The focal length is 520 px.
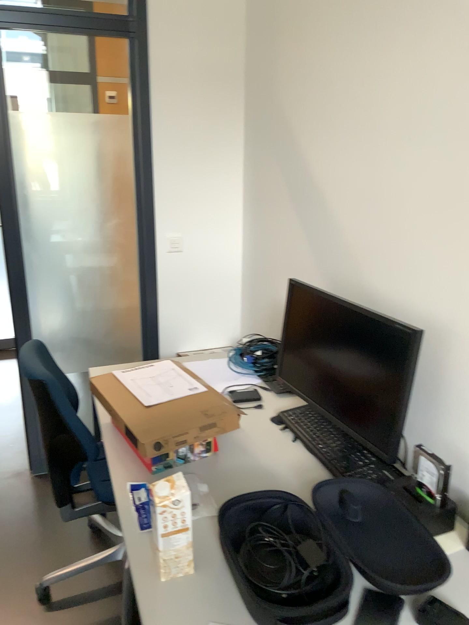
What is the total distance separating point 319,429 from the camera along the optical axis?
1.62 m

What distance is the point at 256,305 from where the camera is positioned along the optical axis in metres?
2.49

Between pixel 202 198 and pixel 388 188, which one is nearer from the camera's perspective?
pixel 388 188

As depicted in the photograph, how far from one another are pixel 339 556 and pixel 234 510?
25cm

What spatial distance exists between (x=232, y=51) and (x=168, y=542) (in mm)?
2078

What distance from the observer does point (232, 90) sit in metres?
2.39

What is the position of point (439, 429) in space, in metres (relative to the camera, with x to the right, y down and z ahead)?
(0.54, 0.32, 1.35)

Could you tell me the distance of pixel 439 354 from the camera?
1321mm

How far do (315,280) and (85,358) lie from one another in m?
1.32

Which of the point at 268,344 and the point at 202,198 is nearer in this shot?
the point at 268,344

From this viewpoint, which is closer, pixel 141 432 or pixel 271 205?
pixel 141 432

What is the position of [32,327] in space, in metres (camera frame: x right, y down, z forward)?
(-0.96, 0.10, 2.48)

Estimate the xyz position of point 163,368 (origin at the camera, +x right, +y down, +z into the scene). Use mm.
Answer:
(-238, 214, 1763)

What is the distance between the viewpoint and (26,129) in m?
2.24

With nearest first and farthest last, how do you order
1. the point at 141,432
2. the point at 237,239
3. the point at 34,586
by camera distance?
the point at 141,432
the point at 34,586
the point at 237,239

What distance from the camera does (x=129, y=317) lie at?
2.65 meters

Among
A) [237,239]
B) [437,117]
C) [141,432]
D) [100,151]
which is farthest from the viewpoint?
[237,239]

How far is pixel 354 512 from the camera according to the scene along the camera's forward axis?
1.22 metres

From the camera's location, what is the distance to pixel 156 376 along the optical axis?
5.55 feet

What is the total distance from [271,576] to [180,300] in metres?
1.72

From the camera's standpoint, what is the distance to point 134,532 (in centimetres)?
121

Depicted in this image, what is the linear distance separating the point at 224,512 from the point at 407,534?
42cm

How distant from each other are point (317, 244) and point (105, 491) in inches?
44.4
